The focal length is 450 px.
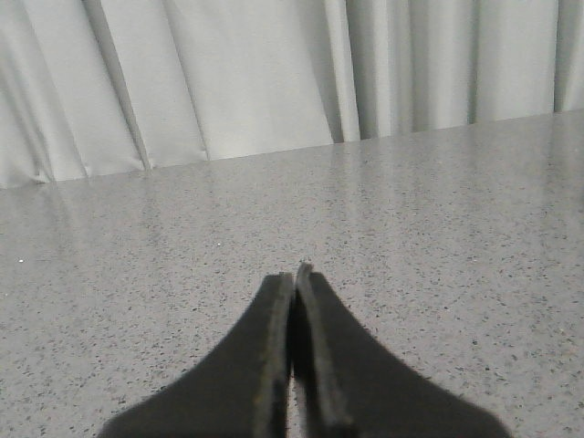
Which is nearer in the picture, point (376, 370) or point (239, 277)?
point (376, 370)

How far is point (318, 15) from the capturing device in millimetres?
644

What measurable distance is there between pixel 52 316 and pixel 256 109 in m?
0.425

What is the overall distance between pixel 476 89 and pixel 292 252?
0.519 m

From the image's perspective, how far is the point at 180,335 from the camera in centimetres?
27.6

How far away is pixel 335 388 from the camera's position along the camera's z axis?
2.56 inches

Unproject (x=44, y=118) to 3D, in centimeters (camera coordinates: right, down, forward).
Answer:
(-35.5, -11.5, 64.5)

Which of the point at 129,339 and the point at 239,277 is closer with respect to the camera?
the point at 129,339

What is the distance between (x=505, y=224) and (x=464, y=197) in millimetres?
68

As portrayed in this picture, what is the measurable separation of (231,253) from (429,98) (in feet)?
1.555

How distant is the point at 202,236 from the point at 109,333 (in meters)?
0.141

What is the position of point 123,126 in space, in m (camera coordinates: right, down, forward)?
(-0.245, -0.105, 0.650)

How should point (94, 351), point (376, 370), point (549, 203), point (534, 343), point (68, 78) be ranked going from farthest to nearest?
point (68, 78) → point (549, 203) → point (94, 351) → point (534, 343) → point (376, 370)

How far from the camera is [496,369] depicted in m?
0.219

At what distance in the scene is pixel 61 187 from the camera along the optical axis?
64.2cm

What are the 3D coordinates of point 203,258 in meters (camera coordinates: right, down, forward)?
(-0.074, 0.050, 0.372)

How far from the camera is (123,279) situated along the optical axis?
35.5 centimetres

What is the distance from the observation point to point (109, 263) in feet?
1.272

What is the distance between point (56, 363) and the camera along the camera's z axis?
0.266m

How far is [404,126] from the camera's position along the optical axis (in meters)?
0.719

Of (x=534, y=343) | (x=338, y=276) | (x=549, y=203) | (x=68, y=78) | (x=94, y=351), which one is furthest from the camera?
(x=68, y=78)

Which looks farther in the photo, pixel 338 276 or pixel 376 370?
pixel 338 276

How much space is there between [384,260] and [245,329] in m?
0.259
